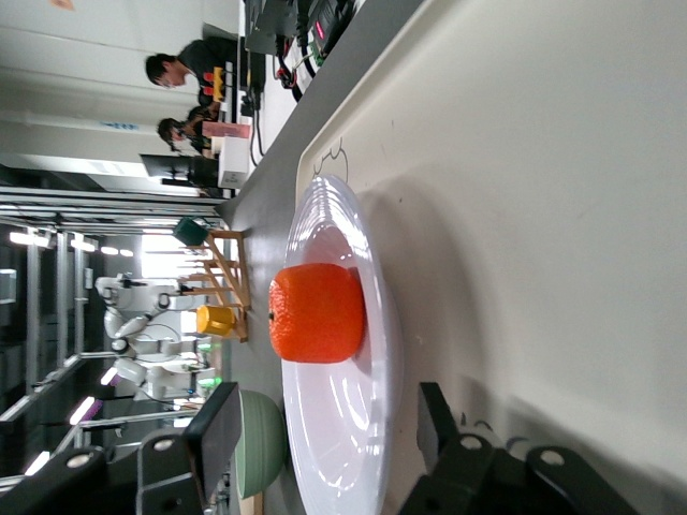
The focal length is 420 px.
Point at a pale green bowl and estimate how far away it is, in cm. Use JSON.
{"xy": [261, 447], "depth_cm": 49.8}
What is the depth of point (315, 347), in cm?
24.9
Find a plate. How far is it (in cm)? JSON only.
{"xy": [339, 405], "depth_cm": 29.3}
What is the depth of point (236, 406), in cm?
15.8
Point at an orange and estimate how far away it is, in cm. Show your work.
Position in the image: (316, 297)
Edge pixels: (317, 263), (317, 362)
Size in pixels = 362 - 263 = 99 px
Real size ≈ 6.1 cm
Distance from the camera = focal length × real size / size in pixels = 420 × 6.1 / 99 = 25.9 cm
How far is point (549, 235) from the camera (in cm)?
13.2
